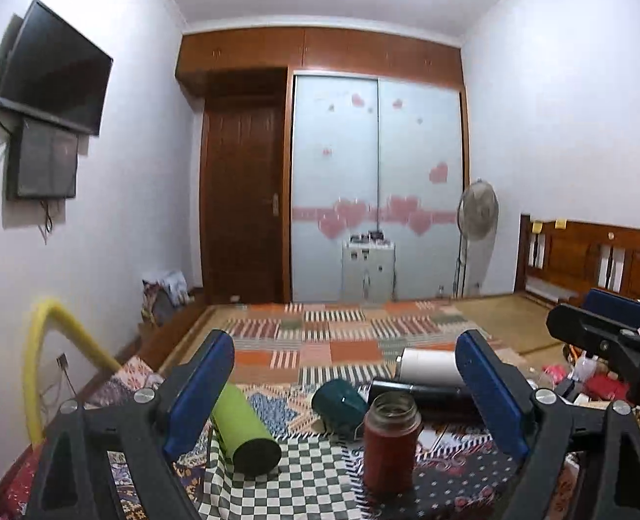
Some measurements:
Give me the depth of the point at [508, 153]. roughly 1.73 m
What's the camera's distance to the point at [104, 391]? roughly 0.55 m
What's the additional depth of the point at [417, 81] compared with the point at [157, 422]? roughly 2.10 m
